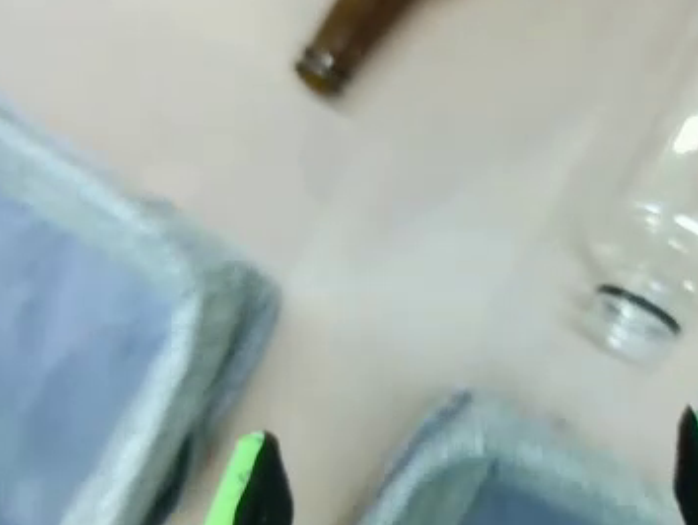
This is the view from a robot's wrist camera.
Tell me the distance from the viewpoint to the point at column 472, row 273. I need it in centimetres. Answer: approx. 32.8 centimetres
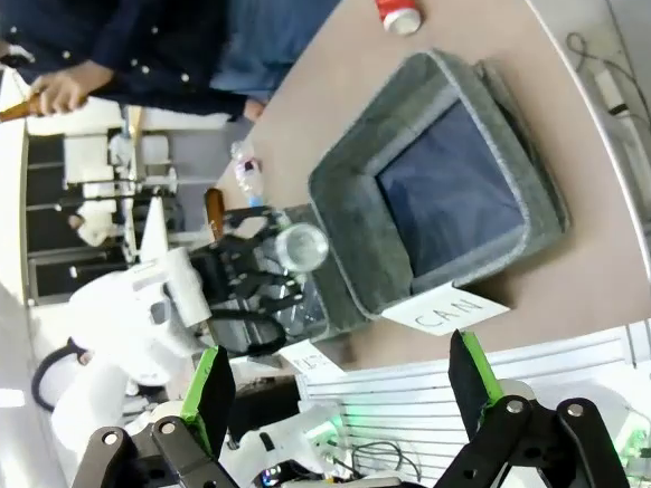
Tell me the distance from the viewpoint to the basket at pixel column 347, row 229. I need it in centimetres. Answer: approx. 58.1 centimetres
